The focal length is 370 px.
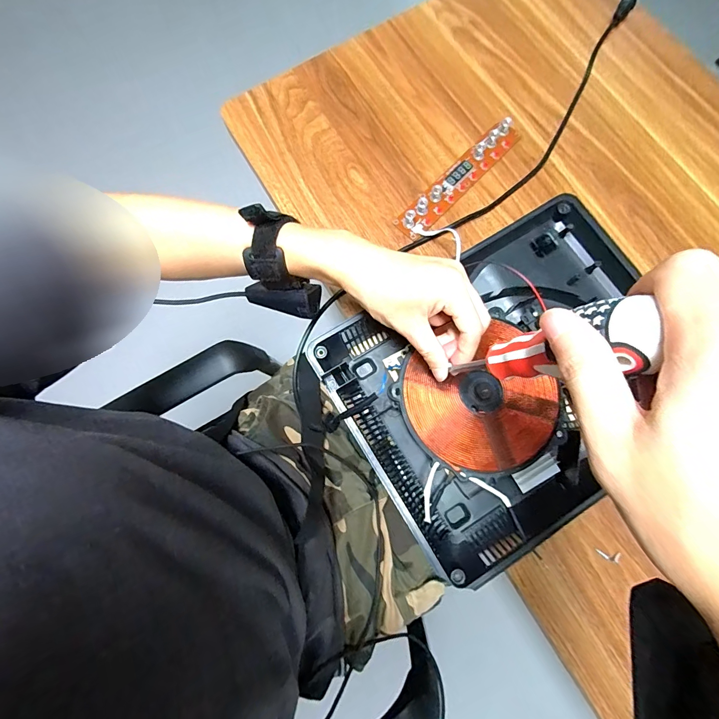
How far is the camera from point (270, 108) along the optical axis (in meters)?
0.512

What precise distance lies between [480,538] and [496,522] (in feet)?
0.073

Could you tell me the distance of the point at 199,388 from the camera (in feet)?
1.718

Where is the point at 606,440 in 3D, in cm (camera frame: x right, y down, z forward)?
(8.7, 2.9, 13.0)

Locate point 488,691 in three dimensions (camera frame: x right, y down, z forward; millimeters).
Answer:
(170, 438, 489)

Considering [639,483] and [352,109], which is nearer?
[639,483]

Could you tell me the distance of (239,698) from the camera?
0.836 feet

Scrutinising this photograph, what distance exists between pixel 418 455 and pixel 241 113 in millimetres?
515

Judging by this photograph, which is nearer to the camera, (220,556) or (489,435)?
(220,556)

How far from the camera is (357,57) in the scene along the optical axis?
0.527m

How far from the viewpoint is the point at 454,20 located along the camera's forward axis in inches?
21.18

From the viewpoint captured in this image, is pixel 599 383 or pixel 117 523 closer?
pixel 599 383

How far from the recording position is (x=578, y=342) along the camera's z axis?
14.6 centimetres

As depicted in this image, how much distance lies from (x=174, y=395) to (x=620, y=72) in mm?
765

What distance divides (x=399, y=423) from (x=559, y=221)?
29.6 cm

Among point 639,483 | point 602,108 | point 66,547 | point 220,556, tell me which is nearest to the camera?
point 639,483

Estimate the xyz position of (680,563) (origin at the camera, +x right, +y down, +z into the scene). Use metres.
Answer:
(0.101, 0.064, 0.116)

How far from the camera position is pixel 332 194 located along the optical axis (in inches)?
19.13

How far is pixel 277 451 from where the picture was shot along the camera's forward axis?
1.744 feet

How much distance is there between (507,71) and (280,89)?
320mm

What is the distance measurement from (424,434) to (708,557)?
253mm

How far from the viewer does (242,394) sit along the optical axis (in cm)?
64.9

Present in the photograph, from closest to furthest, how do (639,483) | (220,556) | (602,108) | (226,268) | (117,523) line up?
1. (639,483)
2. (117,523)
3. (220,556)
4. (226,268)
5. (602,108)
